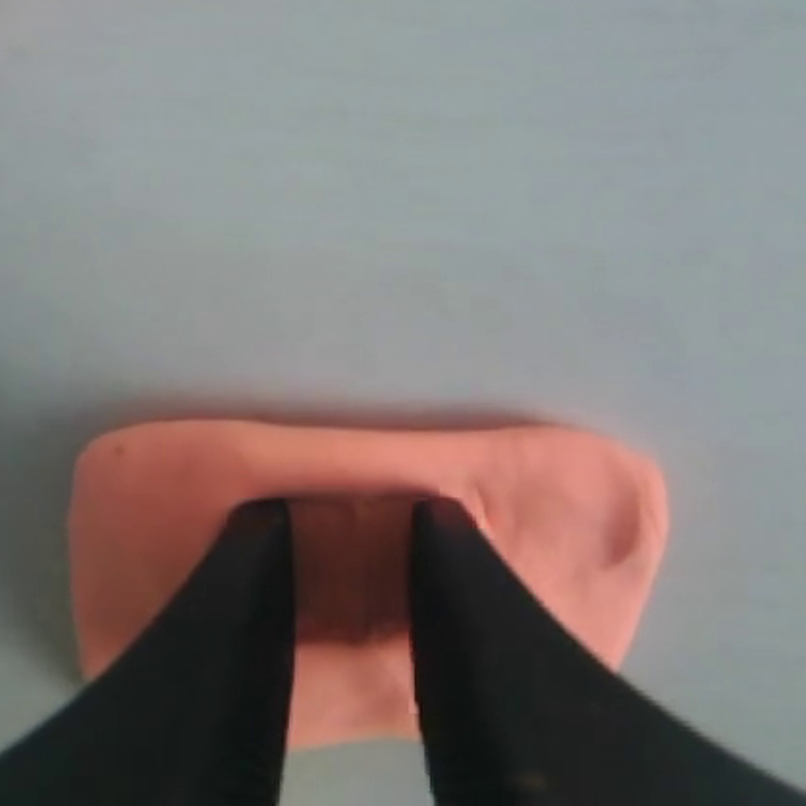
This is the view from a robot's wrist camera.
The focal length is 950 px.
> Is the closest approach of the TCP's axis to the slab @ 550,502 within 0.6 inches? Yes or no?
no
